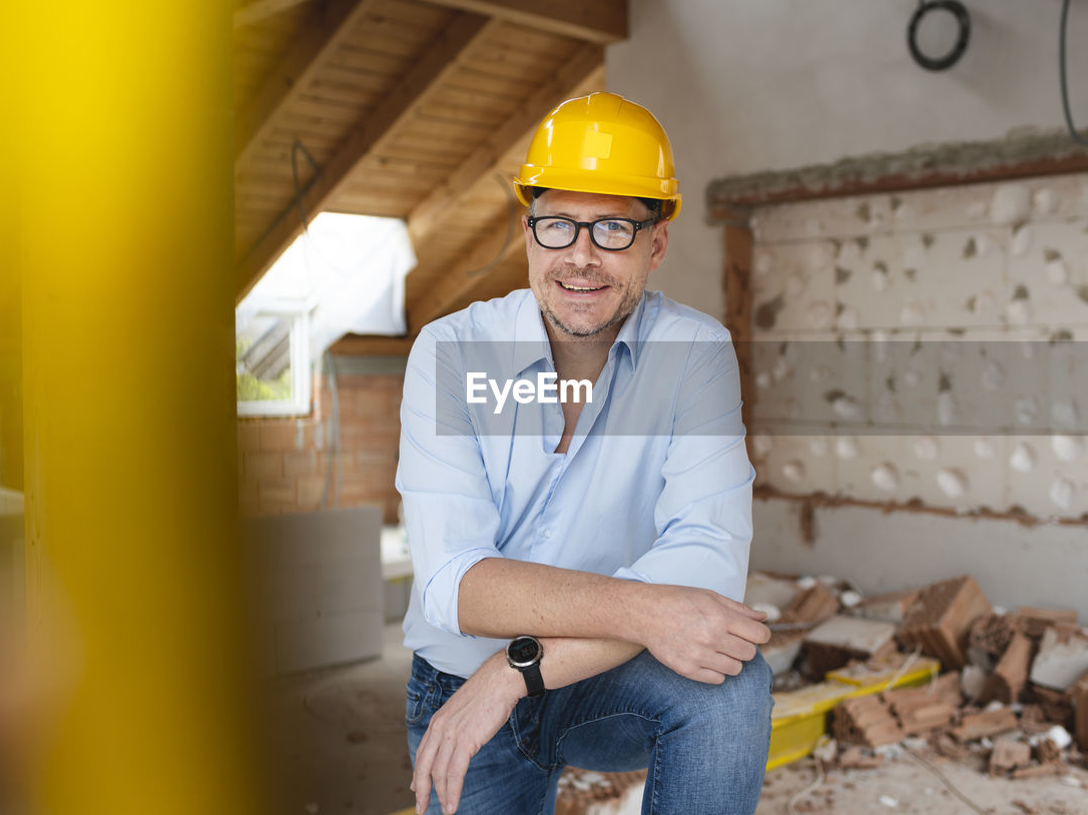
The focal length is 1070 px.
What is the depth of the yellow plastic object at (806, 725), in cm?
325.0
